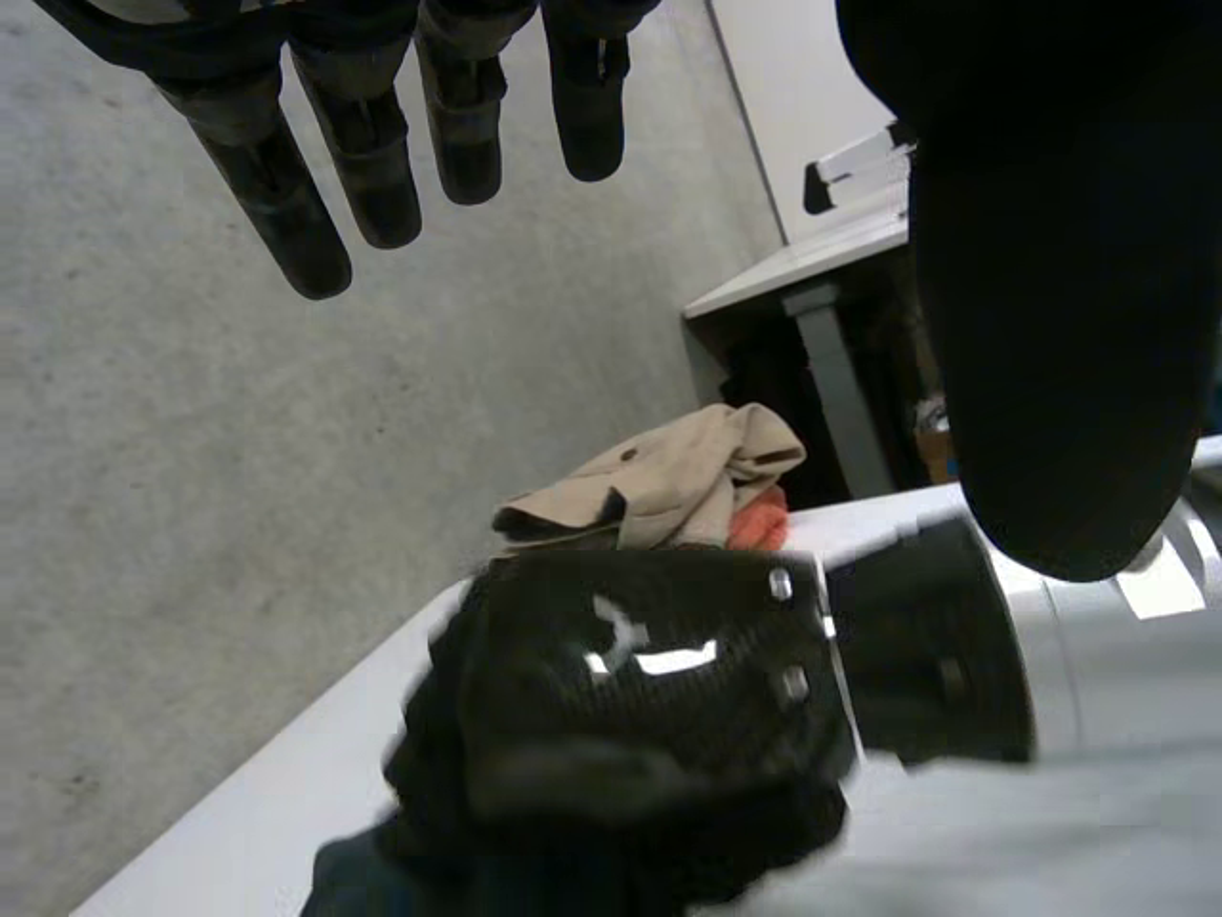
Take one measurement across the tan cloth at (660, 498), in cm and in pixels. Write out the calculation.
Real span: about 23.2 cm
Edge pixels: (550, 543), (799, 442)
Span in the image = sqrt((799 - 550)^2 + (543 - 442)^2) = 269 px
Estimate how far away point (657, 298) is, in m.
1.647
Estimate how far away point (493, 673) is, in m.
0.178
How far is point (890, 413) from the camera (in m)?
1.730
